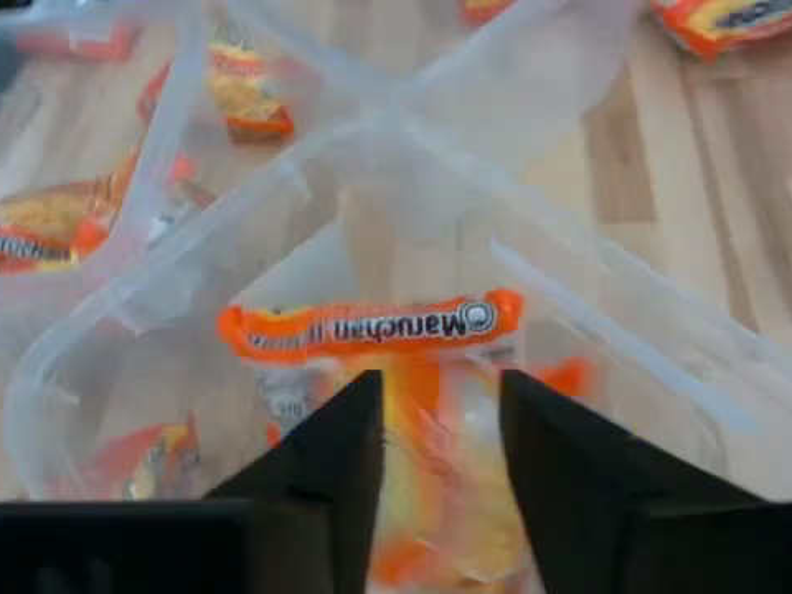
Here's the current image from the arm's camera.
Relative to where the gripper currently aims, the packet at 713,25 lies 23.3 centimeters right and 11.6 centimeters up.
